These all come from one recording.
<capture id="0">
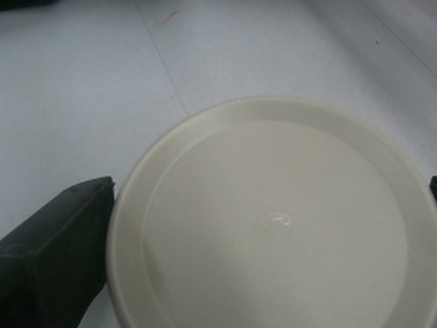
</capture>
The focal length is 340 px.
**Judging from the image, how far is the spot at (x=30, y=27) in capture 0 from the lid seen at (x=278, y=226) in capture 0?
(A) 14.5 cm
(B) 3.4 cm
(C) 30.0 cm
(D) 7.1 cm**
A

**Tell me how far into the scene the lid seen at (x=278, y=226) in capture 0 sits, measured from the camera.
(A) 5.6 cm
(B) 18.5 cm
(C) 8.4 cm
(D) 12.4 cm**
C

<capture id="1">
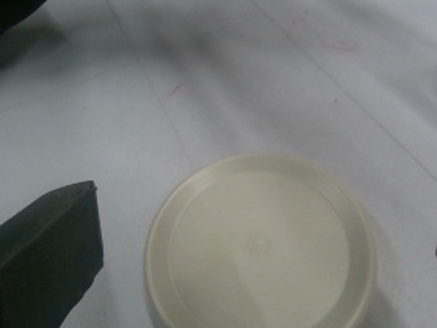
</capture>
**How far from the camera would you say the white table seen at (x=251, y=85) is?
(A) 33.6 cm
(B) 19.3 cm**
B

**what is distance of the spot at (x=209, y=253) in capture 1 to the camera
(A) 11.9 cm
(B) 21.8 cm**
A

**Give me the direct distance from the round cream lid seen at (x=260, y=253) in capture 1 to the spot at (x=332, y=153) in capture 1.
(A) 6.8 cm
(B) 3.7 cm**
A

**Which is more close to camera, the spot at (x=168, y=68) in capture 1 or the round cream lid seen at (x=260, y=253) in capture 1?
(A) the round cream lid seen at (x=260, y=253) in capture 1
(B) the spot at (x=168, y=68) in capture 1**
A

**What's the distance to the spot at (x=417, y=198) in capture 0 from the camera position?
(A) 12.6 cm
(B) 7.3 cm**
B

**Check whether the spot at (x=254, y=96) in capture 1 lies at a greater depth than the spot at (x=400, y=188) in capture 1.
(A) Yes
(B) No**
A

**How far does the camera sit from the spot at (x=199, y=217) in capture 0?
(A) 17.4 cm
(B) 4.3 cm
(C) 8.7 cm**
C

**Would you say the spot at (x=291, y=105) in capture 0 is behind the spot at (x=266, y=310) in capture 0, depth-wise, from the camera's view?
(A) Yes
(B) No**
A

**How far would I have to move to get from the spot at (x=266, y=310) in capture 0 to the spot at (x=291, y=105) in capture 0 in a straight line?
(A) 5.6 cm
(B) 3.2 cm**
A

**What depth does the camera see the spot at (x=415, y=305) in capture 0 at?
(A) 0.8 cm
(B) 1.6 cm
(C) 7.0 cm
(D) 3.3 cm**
C

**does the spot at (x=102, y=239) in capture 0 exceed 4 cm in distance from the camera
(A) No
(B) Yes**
B

